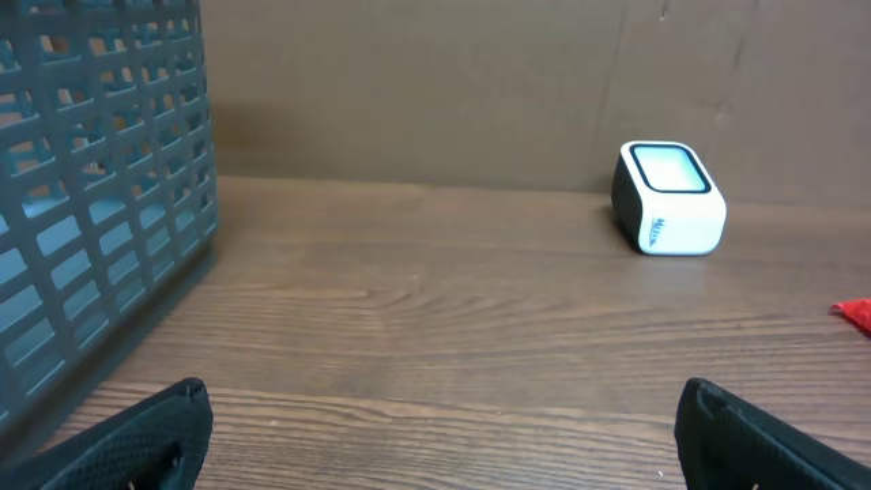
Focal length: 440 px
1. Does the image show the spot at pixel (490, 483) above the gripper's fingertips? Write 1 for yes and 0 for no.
0
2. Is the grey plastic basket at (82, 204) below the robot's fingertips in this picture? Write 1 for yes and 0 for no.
0
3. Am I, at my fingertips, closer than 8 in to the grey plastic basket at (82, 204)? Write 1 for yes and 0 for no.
0
